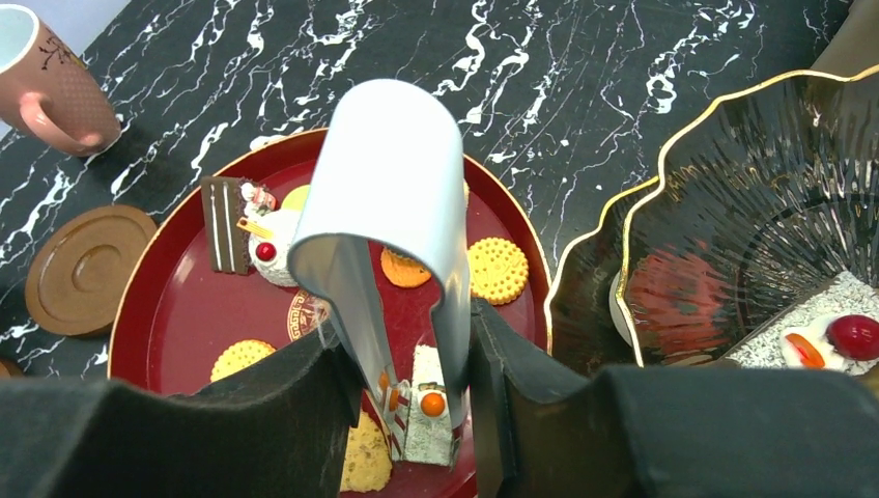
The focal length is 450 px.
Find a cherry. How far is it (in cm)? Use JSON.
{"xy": [852, 331], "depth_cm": 13.2}
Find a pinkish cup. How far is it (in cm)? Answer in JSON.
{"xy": [56, 106], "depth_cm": 35.0}
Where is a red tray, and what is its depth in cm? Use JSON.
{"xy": [193, 310], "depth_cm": 33.3}
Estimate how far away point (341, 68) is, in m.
0.42
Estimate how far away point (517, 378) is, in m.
0.08
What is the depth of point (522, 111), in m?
0.38
